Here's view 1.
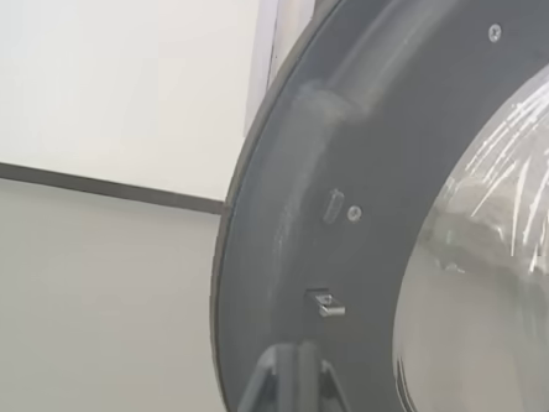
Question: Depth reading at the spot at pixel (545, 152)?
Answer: 11.0 inches

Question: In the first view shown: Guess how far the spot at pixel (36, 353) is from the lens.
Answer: 38.7 inches

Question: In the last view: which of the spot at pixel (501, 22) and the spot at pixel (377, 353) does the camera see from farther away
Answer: the spot at pixel (377, 353)

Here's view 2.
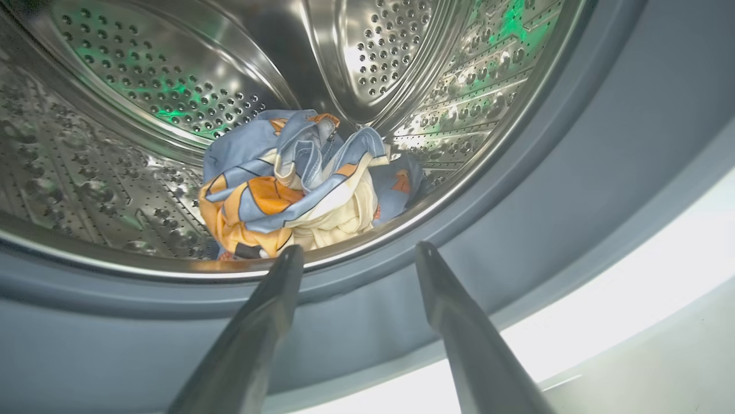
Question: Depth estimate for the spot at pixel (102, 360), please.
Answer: 4.7 inches

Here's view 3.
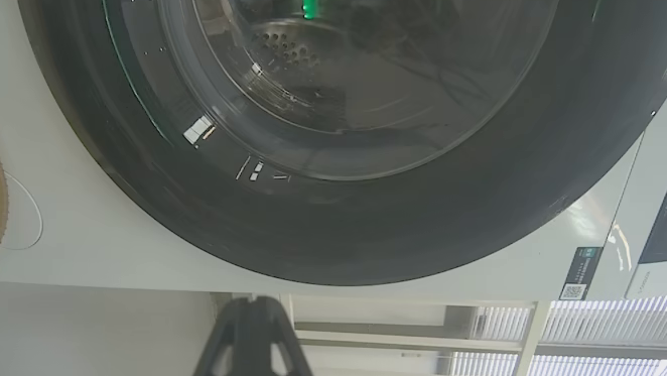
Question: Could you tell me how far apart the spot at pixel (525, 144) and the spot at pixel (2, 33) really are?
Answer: 17.1 inches

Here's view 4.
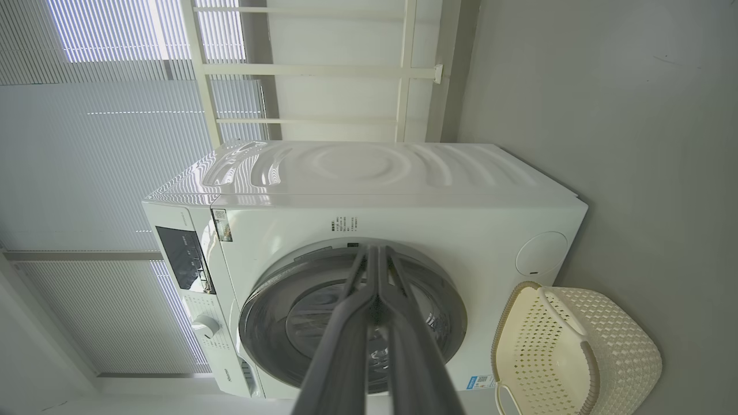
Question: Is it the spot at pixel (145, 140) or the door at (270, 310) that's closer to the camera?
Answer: the door at (270, 310)

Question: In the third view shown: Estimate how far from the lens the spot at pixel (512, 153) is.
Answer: 15.6 inches

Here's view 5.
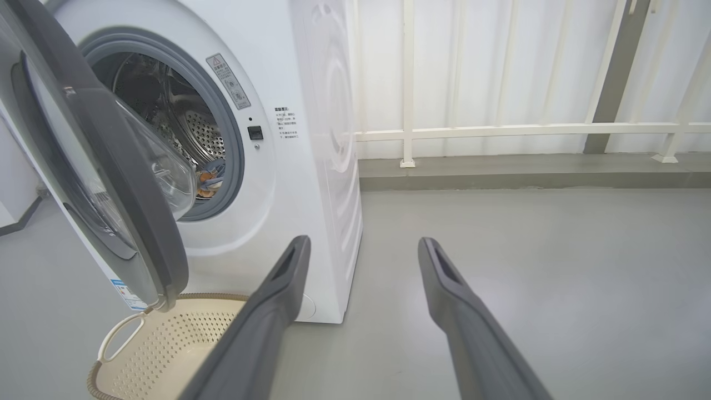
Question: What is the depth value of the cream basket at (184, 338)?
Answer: 23.3 inches

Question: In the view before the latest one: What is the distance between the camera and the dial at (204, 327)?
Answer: 23.1 inches

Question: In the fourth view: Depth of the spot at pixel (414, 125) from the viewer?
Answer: 52.5 inches

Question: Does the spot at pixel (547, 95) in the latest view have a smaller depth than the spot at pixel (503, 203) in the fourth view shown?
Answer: nope

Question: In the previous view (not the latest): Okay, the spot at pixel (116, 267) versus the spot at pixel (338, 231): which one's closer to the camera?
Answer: the spot at pixel (338, 231)

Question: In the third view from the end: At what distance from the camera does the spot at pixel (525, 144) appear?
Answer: 15.4 inches

